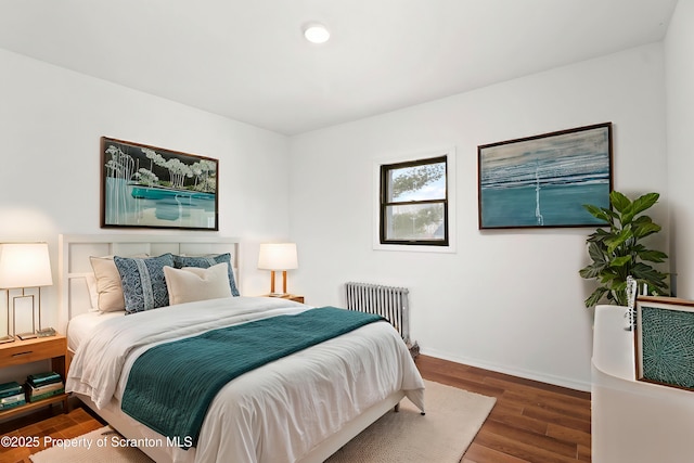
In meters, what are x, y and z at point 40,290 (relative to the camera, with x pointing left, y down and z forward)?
(2.42, 0.46, 2.86)

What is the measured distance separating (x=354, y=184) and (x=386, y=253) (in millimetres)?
946

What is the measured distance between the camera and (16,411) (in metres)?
2.45

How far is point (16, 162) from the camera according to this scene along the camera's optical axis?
2770 mm

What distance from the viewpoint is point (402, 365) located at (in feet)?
8.24

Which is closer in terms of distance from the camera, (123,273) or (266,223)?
(123,273)

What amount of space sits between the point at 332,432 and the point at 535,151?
109 inches

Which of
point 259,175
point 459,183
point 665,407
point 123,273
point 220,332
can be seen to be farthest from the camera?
point 259,175

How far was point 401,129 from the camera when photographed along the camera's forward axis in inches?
159

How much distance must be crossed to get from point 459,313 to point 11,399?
142 inches

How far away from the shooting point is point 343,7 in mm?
2240

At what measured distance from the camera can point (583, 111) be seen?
2965 millimetres

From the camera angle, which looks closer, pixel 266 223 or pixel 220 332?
pixel 220 332

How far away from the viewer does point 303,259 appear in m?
4.94

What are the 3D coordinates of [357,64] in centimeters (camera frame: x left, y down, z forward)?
(-8, -138, 298)

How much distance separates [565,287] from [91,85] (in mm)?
4438

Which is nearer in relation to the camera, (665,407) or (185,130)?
(665,407)

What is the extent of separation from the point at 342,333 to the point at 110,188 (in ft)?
8.36

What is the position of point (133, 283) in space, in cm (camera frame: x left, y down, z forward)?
(172, 42, 292)

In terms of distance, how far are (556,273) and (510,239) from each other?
0.47 meters

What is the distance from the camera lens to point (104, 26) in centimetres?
245

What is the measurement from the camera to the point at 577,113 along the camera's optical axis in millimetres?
2994

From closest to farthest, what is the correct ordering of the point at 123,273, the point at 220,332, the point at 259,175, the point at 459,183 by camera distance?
the point at 220,332, the point at 123,273, the point at 459,183, the point at 259,175
